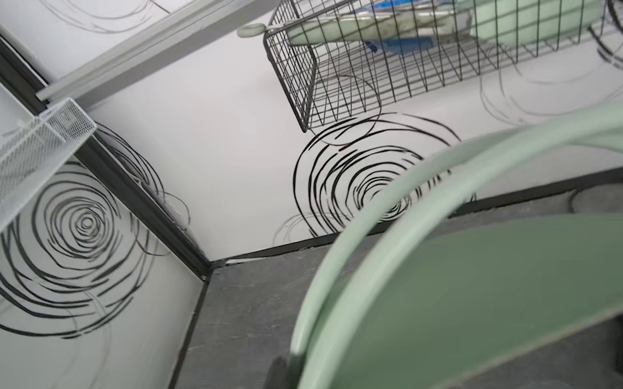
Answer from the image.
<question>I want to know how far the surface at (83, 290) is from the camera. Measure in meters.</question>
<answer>0.520</answer>
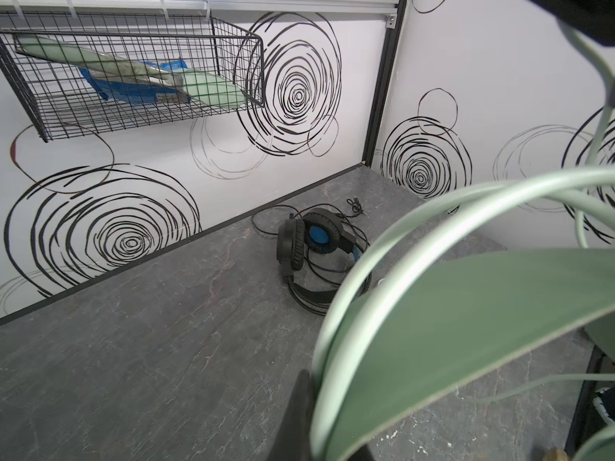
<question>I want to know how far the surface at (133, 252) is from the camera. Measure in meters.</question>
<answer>0.596</answer>
